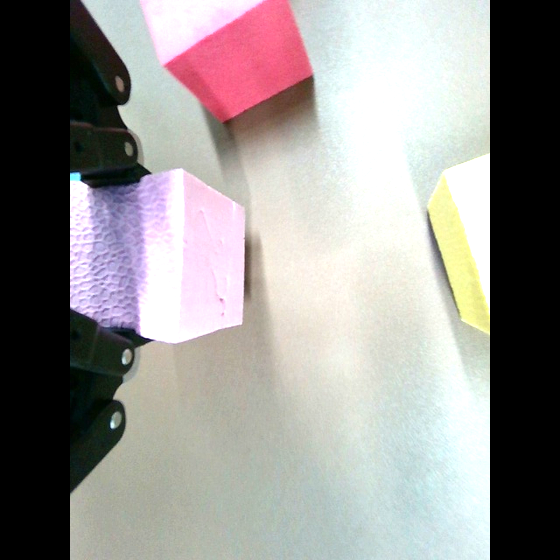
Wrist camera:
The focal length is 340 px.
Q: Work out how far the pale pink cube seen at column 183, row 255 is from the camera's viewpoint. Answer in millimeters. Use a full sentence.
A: From the viewpoint of this photo, the pale pink cube seen at column 183, row 255 is 115 millimetres away.
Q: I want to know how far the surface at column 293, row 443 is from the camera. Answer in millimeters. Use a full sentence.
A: The picture puts the surface at column 293, row 443 at a depth of 191 millimetres.
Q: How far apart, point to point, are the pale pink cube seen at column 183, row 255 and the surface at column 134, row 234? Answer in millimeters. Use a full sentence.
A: Measured in 3D, the distance from the pale pink cube seen at column 183, row 255 to the surface at column 134, row 234 is 21 millimetres.
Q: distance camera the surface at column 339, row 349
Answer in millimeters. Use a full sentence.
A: The surface at column 339, row 349 has a depth from the camera of 184 millimetres.
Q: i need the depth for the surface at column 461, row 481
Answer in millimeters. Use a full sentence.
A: In camera coordinates, the surface at column 461, row 481 has a depth of 165 millimetres.
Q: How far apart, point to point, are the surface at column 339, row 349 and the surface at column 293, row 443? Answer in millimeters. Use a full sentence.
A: Between the surface at column 339, row 349 and the surface at column 293, row 443, the distance is 60 millimetres.
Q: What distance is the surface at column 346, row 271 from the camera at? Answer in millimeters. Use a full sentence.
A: The surface at column 346, row 271 appears at a camera distance of 183 millimetres.
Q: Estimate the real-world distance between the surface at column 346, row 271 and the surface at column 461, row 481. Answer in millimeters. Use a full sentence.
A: A straight line from the surface at column 346, row 271 to the surface at column 461, row 481 would be 118 millimetres long.
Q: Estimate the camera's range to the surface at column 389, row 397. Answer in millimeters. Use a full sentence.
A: Along the camera's viewing axis, the surface at column 389, row 397 is 176 millimetres out.
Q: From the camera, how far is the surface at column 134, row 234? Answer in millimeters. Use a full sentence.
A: The range from the camera to the surface at column 134, row 234 is 120 millimetres.
